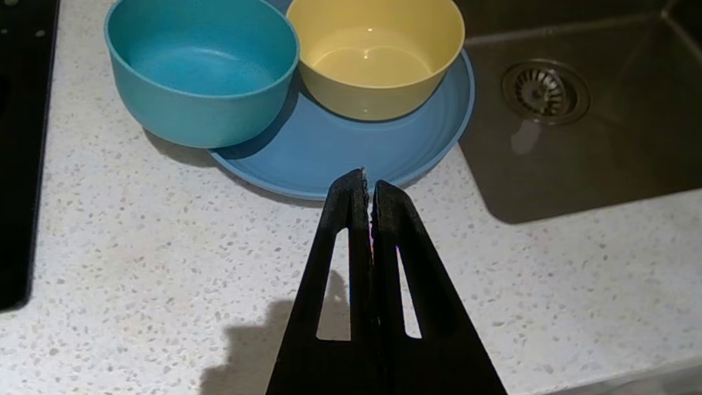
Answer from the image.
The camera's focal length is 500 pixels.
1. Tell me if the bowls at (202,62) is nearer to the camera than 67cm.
yes
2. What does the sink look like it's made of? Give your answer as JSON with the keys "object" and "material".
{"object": "sink", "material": "metal"}
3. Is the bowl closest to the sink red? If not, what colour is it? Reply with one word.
Yellow
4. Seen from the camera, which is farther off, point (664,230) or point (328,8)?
point (328,8)
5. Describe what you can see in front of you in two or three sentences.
My black gripper is pointing over a pale, speckled countertop. Ahead of it are a teal bowl and a yellow bowl with a blue plate beneath them. A sink with a round drain is on the right, and a dark, glossy surface runs along the left edge.
